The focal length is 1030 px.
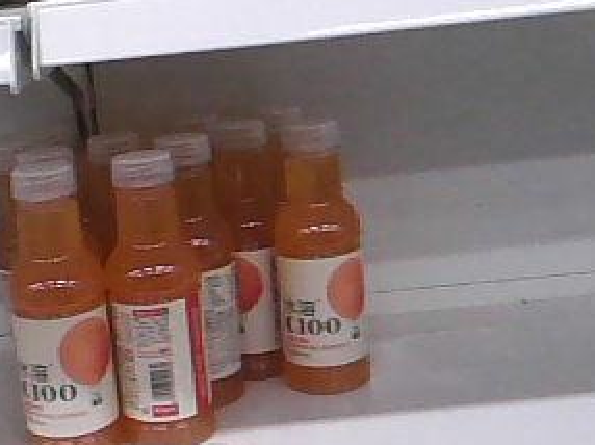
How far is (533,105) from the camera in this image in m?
0.896

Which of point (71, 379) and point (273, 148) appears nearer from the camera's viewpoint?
point (71, 379)

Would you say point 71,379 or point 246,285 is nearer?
point 71,379

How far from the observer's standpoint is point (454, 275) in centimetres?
91.7

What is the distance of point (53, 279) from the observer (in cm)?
63.6

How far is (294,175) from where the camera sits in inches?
28.72

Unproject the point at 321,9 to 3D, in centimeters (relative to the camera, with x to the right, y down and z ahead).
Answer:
(1.1, -10.0, 49.4)

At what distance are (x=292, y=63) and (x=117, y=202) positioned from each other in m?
0.265

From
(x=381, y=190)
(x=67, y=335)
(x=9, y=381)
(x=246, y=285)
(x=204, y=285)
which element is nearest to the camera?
(x=67, y=335)

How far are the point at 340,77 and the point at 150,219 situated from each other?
0.925ft

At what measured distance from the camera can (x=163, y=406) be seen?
0.664 metres

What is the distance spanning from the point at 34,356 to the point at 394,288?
372mm

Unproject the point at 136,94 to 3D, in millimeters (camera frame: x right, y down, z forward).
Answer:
(-134, -107, 852)

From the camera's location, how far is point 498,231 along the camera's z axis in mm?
915

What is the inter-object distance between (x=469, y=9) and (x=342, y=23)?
60 millimetres

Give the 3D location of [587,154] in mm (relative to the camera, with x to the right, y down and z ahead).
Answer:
(244, -56, 912)

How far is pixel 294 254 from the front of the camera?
732 mm

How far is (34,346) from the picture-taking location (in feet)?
2.101

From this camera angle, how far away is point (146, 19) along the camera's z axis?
0.484m

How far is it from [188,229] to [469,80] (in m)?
0.309

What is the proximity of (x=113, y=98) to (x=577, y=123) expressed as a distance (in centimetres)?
39.1

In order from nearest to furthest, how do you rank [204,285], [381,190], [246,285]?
[204,285], [246,285], [381,190]

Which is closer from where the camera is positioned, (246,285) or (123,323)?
(123,323)
